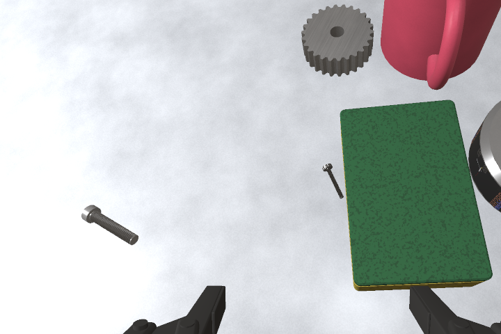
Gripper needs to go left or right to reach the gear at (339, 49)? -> Measured against the claw, the gear at (339, 49) lies right.
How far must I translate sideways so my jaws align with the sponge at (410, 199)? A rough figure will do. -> The left-right offset of the sponge at (410, 199) with respect to the end effector is 0.06 m to the right.
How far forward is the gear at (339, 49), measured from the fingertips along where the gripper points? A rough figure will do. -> Projected onto the approach axis, the distance from the fingertips to the gear at (339, 49) comes to 0.15 m.
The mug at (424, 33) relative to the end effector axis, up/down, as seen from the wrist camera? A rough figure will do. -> In the wrist camera image, the vertical offset of the mug at (424, 33) from the gripper's pointing line is 0.13 m up.
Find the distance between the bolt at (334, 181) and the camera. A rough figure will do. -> The bolt at (334, 181) appears at a camera distance of 0.27 m.
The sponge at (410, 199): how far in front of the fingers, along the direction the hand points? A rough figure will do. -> Looking down the gripper's axis, the fingertips are behind the sponge at (410, 199) by 0.07 m.
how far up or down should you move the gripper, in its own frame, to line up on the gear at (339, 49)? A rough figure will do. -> The TCP, moving up or down in the tool frame to center on the gear at (339, 49), needs to go 0.12 m up.
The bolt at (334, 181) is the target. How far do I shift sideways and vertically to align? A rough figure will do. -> For the TCP to aim directly at the bolt at (334, 181), the required in-plane correction is 0.02 m to the right and 0.03 m up.
